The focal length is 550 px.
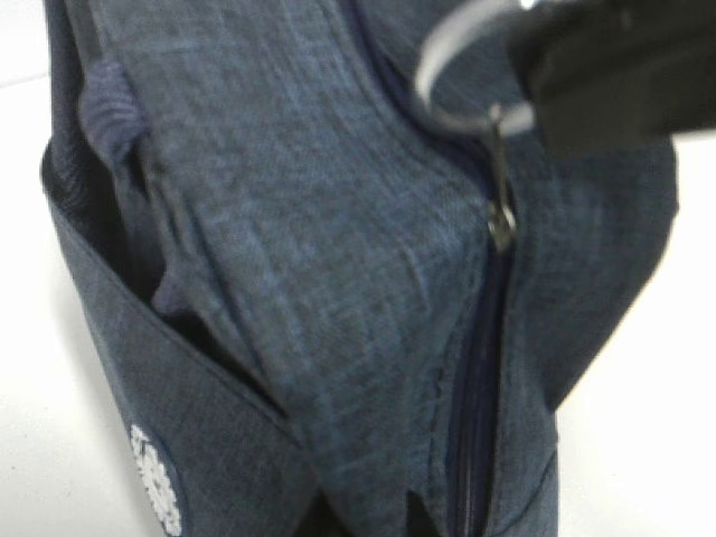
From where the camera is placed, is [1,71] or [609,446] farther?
[1,71]

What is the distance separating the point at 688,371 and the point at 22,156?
0.41m

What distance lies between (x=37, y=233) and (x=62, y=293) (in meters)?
0.05

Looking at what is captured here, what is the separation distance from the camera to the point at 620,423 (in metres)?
0.27

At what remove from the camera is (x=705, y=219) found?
14.00 inches

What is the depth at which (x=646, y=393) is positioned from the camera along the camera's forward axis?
0.915 feet

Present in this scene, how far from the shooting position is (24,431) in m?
0.25

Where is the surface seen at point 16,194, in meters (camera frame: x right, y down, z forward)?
(-0.204, -0.034, 0.332)

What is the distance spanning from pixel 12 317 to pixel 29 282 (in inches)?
0.83

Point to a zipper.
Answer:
(476, 392)

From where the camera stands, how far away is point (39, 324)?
27.9 cm

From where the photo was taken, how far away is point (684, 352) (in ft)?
0.97

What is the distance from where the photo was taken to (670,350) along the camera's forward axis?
294 mm

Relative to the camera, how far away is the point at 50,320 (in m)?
0.28

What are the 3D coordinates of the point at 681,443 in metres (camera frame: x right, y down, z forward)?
(0.154, 0.092, 0.264)

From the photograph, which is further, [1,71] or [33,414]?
[1,71]

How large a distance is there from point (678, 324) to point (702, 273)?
0.148 ft

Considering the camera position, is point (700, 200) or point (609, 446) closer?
point (609, 446)
